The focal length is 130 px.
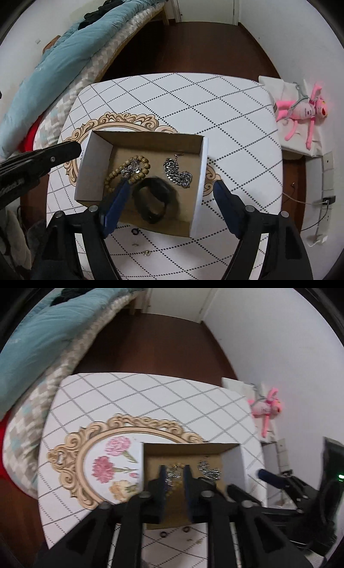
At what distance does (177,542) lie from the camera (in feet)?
0.626

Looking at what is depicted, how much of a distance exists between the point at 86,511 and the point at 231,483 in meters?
0.284

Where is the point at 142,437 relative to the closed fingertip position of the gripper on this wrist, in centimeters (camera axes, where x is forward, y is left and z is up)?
(11.8, 5.9, 2.8)

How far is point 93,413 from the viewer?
0.774ft

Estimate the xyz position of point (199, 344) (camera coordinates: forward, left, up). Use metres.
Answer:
(1.233, -0.306, 1.027)

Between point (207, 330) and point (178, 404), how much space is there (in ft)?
6.079

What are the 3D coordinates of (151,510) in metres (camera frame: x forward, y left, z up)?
(0.070, 0.013, -0.046)

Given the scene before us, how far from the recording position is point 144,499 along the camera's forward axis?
2.90 inches

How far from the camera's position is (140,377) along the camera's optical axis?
29.7 centimetres

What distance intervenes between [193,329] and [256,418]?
152.2 cm

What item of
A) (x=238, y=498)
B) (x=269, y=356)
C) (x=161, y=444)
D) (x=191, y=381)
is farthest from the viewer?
(x=269, y=356)

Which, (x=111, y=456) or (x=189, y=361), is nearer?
(x=111, y=456)

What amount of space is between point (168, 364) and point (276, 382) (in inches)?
32.67

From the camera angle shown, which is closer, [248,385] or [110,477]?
[110,477]

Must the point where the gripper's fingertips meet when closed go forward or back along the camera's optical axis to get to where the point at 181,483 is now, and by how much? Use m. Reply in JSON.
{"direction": "forward", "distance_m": 0.100}

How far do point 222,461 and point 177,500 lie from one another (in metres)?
0.126

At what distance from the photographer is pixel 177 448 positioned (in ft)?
0.686

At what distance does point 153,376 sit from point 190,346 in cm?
116.5

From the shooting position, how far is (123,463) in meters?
0.222

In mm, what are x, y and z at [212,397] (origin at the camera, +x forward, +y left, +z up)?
(336, -109, 99)

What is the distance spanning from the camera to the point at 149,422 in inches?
10.36

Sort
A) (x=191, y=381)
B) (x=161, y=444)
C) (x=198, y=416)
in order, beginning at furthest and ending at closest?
1. (x=191, y=381)
2. (x=198, y=416)
3. (x=161, y=444)

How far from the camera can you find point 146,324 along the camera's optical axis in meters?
1.155

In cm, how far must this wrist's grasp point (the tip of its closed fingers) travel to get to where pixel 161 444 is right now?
5.9

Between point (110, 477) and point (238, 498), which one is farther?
point (110, 477)

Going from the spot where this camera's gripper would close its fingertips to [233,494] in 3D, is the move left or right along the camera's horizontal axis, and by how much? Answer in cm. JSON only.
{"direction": "right", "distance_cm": 7.4}

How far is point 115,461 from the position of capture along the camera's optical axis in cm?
21.9
